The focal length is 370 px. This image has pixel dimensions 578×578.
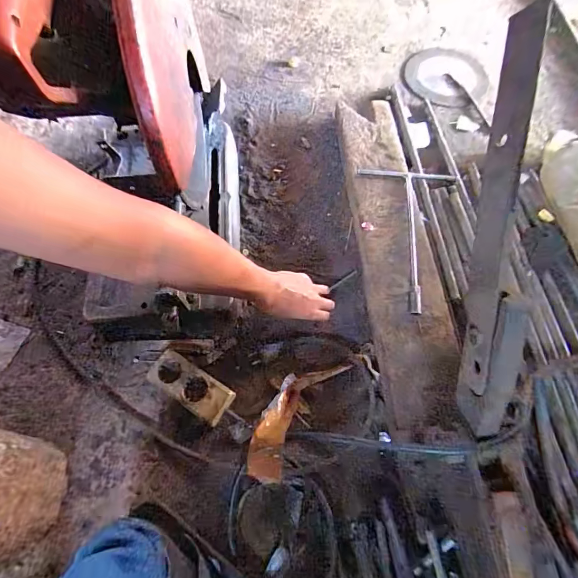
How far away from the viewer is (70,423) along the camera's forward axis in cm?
60.7

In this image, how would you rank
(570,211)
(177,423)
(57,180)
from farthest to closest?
(570,211) → (177,423) → (57,180)

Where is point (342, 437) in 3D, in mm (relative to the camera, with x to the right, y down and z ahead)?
(81, 228, 563)

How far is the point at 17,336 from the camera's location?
67.6 cm

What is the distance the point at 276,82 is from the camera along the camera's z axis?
3.184ft

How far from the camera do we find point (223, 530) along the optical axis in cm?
52.5

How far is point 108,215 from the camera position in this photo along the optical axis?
287 mm

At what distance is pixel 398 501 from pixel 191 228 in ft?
1.457

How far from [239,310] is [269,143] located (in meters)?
0.446

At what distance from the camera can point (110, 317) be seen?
0.621 m

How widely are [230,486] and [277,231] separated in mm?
471

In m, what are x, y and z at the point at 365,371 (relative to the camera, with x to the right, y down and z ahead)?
(0.127, 0.138, 0.614)

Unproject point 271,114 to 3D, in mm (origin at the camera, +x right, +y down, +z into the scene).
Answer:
(-44, -438, 923)

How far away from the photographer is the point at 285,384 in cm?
61.3

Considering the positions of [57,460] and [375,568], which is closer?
[375,568]

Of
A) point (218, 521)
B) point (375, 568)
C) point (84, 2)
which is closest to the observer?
point (84, 2)

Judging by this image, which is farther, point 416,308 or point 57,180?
point 416,308

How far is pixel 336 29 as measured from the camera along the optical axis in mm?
1062

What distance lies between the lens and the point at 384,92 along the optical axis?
937 millimetres

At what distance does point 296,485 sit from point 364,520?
0.344ft

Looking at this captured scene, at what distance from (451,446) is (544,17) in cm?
40.8

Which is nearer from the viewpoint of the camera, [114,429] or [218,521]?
[218,521]

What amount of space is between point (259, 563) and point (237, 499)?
0.278ft
